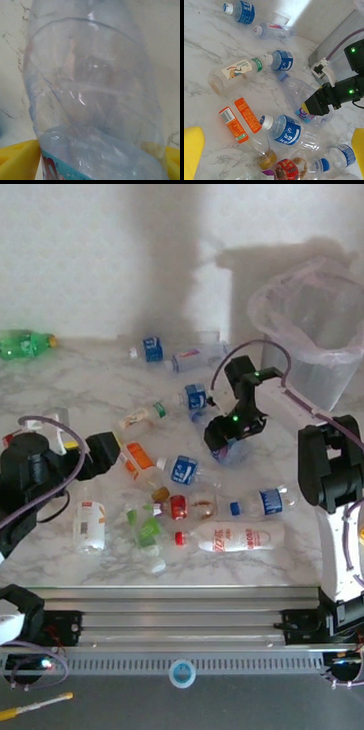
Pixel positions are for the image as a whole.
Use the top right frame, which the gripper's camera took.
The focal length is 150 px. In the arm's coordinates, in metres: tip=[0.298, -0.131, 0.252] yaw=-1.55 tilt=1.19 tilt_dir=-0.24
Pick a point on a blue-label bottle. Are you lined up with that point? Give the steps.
Blue-label bottle: at (286, 131)
Going straight down, the gripper lands at: (206, 167)
Gap right in the image ≈ 0.137 m
Gap up in the image ≈ 0.076 m
Image right, in the arm's axes = (cos(yaw), sin(yaw)) = (cos(-1.55), sin(-1.55)) = (0.021, -1.000)
Image up, in the arm's axes = (-sin(yaw), cos(yaw)) = (1.000, 0.021)
Move = gap right × image right + gap up × image up = 0.137 × (0.021, -1.000) + 0.076 × (1.000, 0.021) = (0.079, -0.135) m
Goal = tip + move = (0.298, -0.131) + (0.079, -0.135) = (0.377, -0.266) m
Distance to move = √(0.079² + (-0.135)²) = 0.156 m
Lined up (within 0.02 m)? 0.156 ≥ 0.02, so no
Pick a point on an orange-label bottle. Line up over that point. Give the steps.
Orange-label bottle: at (241, 120)
Going straight down, the gripper lands at: (206, 167)
Gap right in the image ≈ 0.033 m
Gap up in the image ≈ 0.078 m
Image right, in the arm's axes = (cos(yaw), sin(yaw)) = (cos(-1.55), sin(-1.55)) = (0.021, -1.000)
Image up, in the arm's axes = (-sin(yaw), cos(yaw)) = (1.000, 0.021)
Move = gap right × image right + gap up × image up = 0.033 × (0.021, -1.000) + 0.078 × (1.000, 0.021) = (0.079, -0.031) m
Goal = tip + move = (0.298, -0.131) + (0.079, -0.031) = (0.377, -0.162) m
Distance to move = √(0.079² + (-0.031)²) = 0.085 m
Lined up before the move (within 0.02 m)? 0.085 ≥ 0.02, so no
